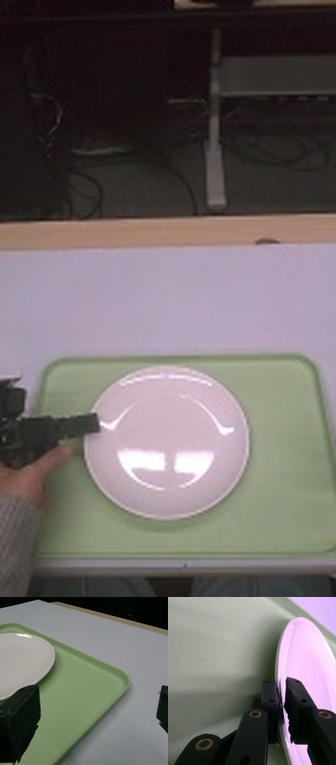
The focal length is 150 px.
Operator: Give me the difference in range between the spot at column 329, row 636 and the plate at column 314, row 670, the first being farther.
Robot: Around 8.5 cm.
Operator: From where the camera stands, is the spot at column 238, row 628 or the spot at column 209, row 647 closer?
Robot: The spot at column 209, row 647.
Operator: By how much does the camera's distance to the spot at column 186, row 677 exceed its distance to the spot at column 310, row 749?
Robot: Around 2.1 cm.
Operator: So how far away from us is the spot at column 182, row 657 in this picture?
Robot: Around 8.9 cm.
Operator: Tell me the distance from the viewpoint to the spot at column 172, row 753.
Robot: Around 7.6 cm.
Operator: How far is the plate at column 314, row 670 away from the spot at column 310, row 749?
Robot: Around 15.2 cm.
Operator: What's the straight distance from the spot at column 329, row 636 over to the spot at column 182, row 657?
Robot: Around 28.4 cm.
